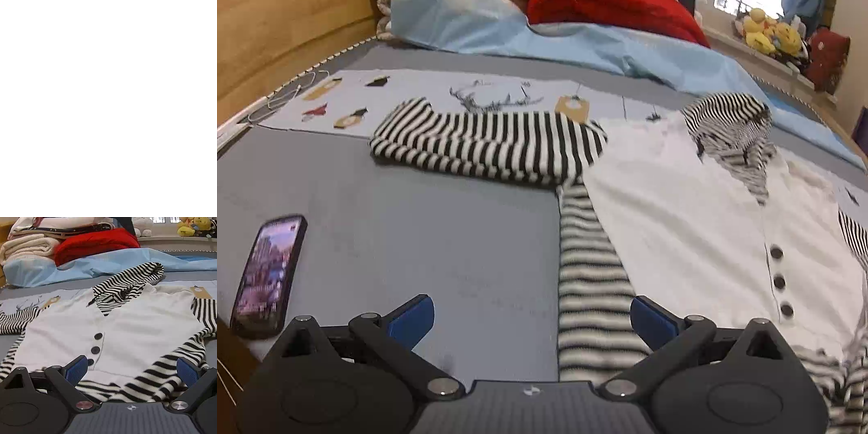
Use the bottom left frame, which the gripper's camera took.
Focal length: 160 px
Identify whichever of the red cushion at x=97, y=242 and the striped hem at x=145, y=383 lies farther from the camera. red cushion
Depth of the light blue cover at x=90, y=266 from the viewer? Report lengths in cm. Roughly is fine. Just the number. 96
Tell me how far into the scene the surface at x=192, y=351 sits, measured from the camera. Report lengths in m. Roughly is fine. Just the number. 0.26
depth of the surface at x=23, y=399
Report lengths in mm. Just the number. 58
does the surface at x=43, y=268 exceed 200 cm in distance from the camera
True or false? False.
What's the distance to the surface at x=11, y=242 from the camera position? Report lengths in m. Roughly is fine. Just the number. 1.11
